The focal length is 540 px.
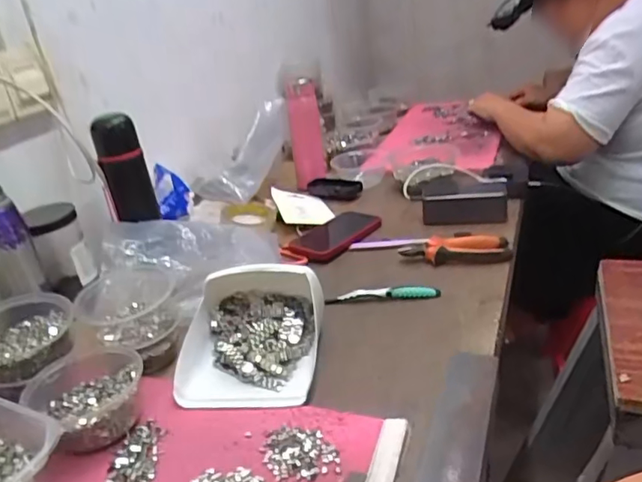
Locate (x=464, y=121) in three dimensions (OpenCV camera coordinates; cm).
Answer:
(36.2, -30.2, 138.5)

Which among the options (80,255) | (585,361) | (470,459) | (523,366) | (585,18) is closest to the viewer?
(470,459)

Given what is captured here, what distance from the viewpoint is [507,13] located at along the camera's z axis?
1241mm

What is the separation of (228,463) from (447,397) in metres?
0.219

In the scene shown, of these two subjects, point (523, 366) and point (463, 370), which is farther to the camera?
point (523, 366)

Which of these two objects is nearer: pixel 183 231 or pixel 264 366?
pixel 264 366

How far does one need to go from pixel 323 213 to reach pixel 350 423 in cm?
54.6

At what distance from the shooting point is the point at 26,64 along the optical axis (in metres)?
0.736

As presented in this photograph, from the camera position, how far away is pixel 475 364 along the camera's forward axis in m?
0.568

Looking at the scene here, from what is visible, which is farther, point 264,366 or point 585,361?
point 585,361

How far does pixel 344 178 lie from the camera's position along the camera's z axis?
110.1 centimetres

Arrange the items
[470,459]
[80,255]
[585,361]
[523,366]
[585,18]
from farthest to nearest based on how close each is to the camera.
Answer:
[523,366]
[585,18]
[585,361]
[80,255]
[470,459]

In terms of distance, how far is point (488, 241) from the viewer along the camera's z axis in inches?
31.20

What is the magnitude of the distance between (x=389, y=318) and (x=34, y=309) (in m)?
0.425

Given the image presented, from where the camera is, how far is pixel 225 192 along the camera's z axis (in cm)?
100.6

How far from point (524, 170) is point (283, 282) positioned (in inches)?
20.58

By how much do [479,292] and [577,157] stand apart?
0.519 m

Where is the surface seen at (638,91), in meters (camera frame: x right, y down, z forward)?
(0.573, -0.269, 1.007)

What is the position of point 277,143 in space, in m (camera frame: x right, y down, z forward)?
(-0.099, -0.219, 1.219)

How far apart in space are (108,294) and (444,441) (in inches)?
16.99

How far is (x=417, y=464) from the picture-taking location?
1.529 ft

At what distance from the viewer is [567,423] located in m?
0.924

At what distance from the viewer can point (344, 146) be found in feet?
4.068
